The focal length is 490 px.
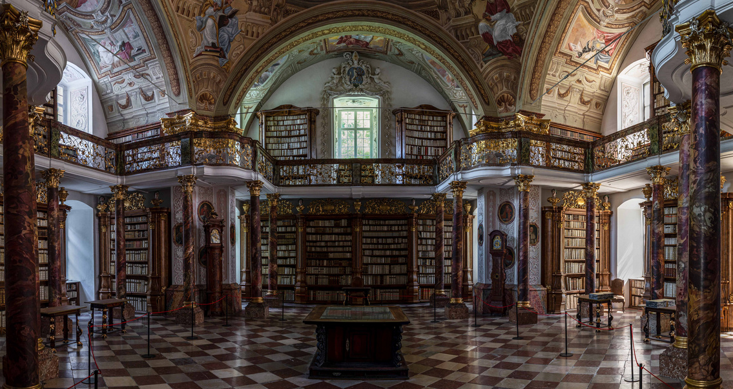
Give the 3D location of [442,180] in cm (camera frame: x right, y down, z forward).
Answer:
(231, -34, 1506)

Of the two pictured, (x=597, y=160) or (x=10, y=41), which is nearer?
(x=10, y=41)

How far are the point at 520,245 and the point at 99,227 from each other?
39.9ft

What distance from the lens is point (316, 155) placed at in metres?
16.6

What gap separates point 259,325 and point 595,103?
448 inches

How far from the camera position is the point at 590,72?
14.0 meters

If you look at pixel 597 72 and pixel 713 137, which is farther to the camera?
pixel 597 72

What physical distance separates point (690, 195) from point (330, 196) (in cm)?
1189

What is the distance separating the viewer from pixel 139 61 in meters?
12.8

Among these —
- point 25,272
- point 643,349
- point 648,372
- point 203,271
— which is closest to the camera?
point 25,272

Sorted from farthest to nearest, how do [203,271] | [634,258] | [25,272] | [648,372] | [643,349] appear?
[634,258], [203,271], [643,349], [648,372], [25,272]

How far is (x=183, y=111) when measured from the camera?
12.5m

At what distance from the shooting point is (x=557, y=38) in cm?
1254

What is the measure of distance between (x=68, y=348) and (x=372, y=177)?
9608 mm

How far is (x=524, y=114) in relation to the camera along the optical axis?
42.8 feet

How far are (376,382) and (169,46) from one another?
964 centimetres

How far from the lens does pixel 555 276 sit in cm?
1391

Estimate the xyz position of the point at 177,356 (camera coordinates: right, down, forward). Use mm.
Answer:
(-3132, 2700, 7757)

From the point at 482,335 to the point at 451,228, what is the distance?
278 inches

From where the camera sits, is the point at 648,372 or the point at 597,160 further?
the point at 597,160

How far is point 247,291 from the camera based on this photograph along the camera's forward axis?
13.3m

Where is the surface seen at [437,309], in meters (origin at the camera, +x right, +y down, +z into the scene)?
(2.14, 3.52, 14.46)

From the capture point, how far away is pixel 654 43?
44.2 feet
